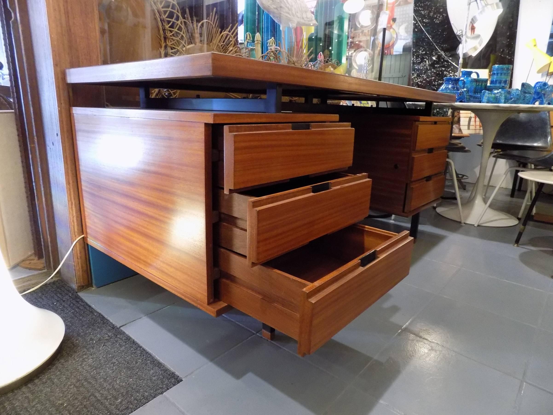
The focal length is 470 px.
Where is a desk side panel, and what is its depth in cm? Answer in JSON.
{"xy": [150, 197], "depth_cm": 120.5}
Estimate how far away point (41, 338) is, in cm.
126.6
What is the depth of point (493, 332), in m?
1.459
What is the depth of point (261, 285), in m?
1.074
